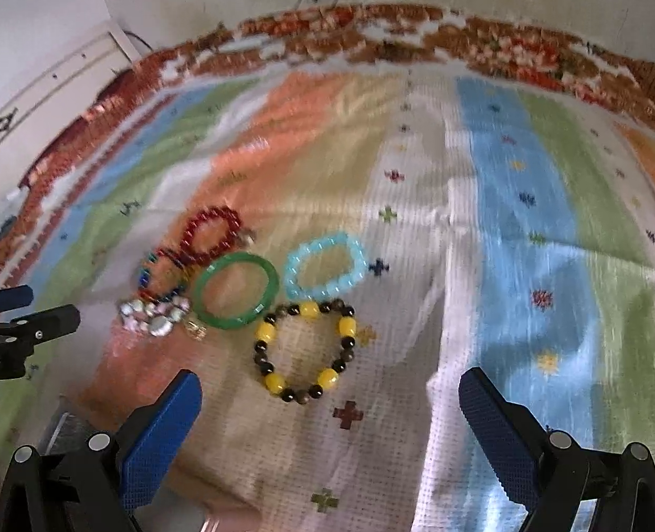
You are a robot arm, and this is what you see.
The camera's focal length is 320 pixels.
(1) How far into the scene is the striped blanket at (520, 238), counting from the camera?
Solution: about 25.1 centimetres
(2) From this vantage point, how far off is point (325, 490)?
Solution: about 15.8 centimetres
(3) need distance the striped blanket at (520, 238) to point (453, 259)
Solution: about 7.3 centimetres
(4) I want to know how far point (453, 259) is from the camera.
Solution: about 24.8 centimetres
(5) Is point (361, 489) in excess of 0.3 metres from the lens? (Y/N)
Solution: N
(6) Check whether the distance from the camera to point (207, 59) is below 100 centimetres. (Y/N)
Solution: Y
